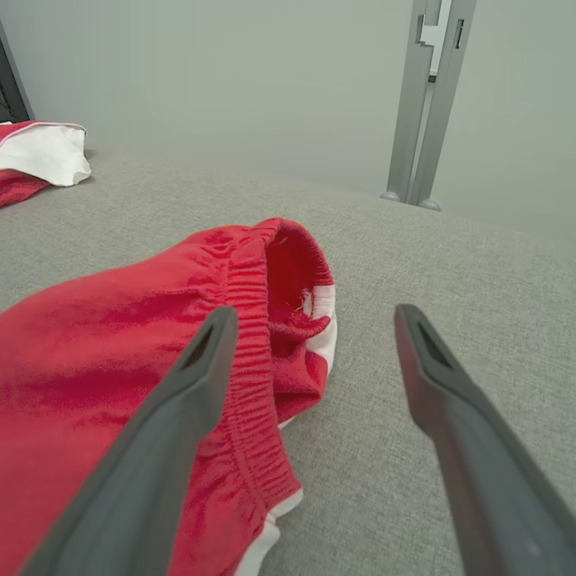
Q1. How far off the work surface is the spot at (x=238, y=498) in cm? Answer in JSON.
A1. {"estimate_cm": 4.1}

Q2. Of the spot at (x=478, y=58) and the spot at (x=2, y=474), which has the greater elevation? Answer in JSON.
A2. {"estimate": "spot at (x=478, y=58)"}

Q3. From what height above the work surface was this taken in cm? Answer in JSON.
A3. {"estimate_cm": 17.0}

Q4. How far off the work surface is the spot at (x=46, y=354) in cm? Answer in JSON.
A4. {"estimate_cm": 7.0}

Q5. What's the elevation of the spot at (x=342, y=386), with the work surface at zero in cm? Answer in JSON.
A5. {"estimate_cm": 0.0}

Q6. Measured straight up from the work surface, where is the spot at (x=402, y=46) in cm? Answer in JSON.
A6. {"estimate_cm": 9.1}

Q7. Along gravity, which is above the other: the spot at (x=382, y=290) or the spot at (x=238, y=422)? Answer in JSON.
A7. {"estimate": "spot at (x=238, y=422)"}

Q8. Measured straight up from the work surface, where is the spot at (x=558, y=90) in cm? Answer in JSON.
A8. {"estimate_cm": 5.9}

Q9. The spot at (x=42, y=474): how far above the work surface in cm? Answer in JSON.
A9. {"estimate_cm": 4.9}

